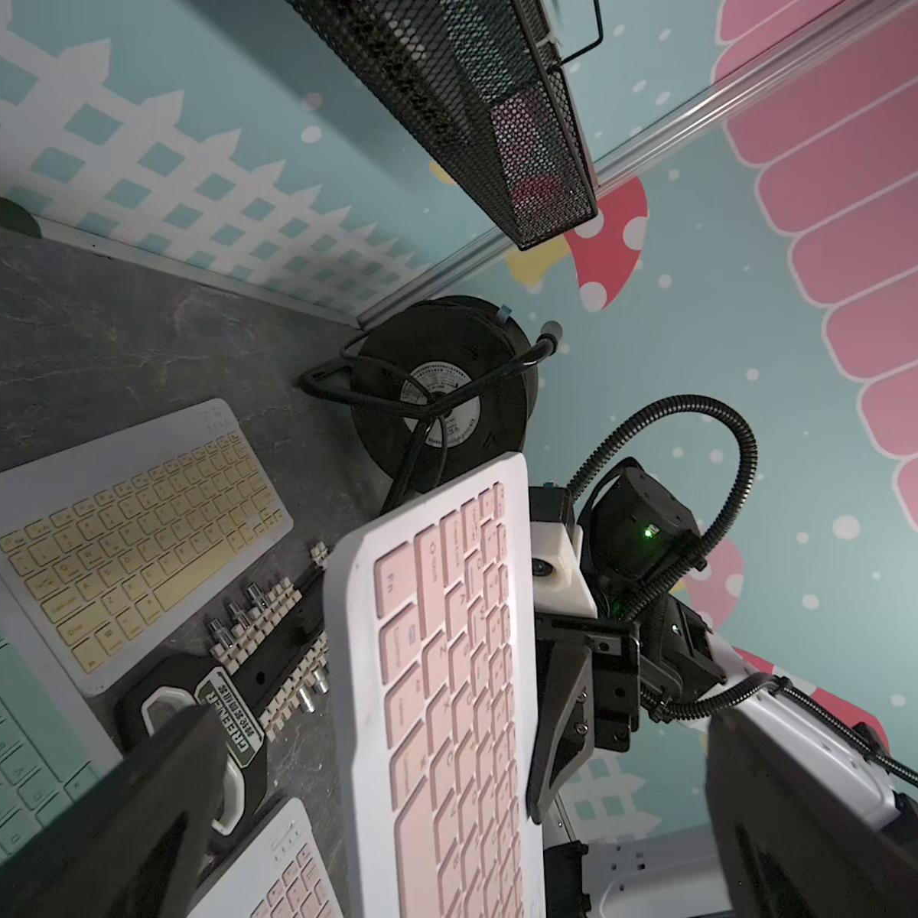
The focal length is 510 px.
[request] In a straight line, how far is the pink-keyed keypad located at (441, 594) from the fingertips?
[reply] 5.5 cm
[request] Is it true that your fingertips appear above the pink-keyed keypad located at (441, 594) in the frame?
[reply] no
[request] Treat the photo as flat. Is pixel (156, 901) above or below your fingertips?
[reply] below
